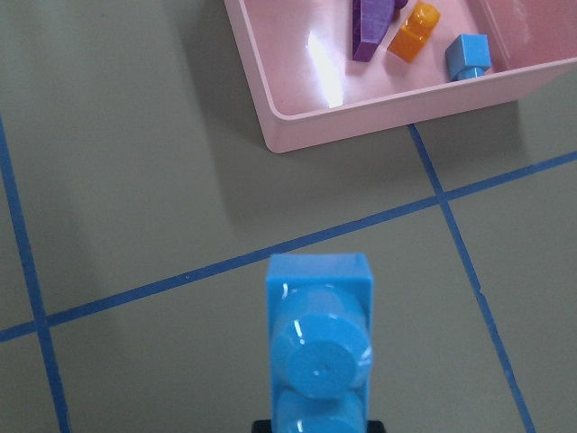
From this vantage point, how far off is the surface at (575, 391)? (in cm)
42.0 cm.

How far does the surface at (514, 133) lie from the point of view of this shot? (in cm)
47.0 cm.

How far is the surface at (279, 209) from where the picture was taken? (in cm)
Somewhere near 41.3 cm.

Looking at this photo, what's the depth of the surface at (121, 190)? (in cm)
Estimated at 39.5 cm.

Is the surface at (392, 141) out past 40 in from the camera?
Nope.

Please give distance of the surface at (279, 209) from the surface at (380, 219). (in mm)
I get 104 mm.

